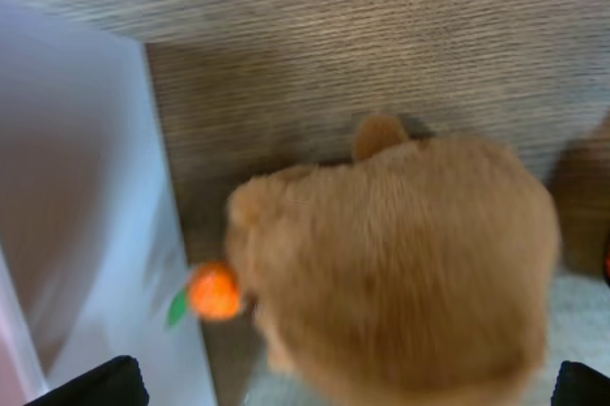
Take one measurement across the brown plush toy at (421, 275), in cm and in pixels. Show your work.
Physical size: about 9.6 cm
Opposite edges: (228, 251), (547, 291)
Apparent size = sqrt((547 - 228)^2 + (291 - 251)^2) = 321 px
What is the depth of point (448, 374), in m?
0.101
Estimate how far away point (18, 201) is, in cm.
9.9
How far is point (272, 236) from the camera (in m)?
0.124
